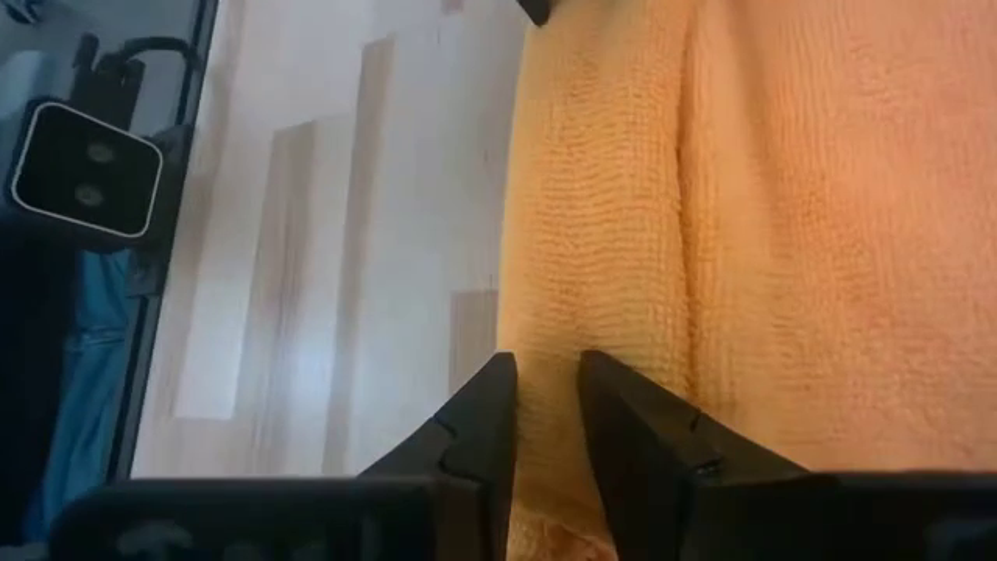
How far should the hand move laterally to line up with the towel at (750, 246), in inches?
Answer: right: 1.7 inches
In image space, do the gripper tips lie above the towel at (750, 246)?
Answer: no
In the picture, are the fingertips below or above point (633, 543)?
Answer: above
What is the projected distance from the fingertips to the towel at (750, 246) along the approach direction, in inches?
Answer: about 0.3 inches
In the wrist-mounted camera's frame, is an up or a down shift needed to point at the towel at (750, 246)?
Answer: up
